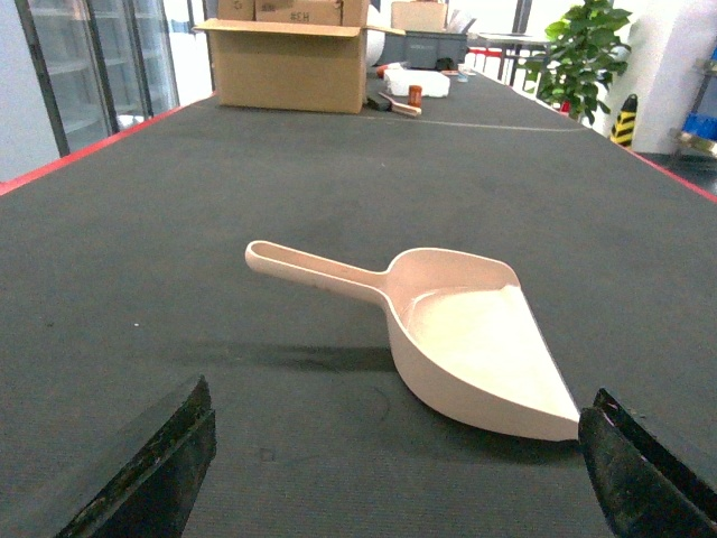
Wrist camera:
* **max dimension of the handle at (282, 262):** 13 centimeters.
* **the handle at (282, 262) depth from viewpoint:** 37 centimeters.
